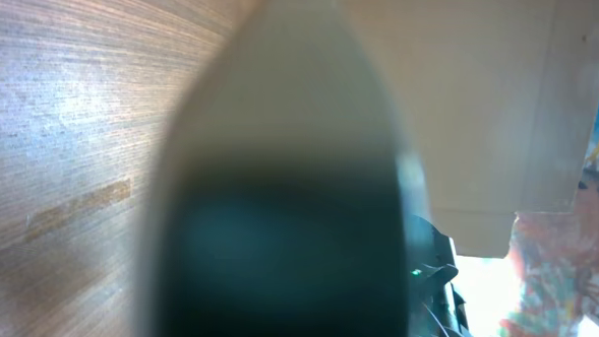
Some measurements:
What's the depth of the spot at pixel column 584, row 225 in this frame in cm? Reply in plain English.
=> Depth: 231.9 cm.
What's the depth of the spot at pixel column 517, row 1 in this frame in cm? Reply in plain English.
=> About 82.4 cm.
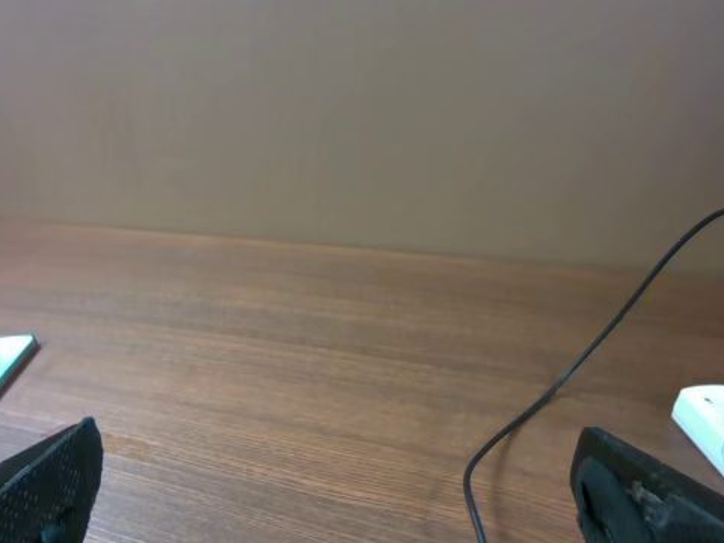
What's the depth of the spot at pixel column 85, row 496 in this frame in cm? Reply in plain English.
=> Depth: 8.7 cm.
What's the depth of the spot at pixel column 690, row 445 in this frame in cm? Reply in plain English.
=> About 34.0 cm.
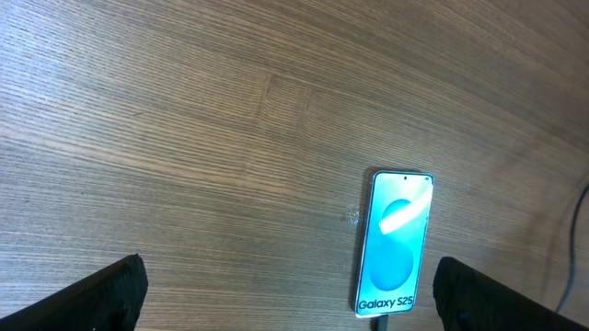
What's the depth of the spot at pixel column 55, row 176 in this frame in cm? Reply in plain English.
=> Depth: 20.0 cm.
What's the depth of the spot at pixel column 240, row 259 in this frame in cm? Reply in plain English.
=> About 25.0 cm.
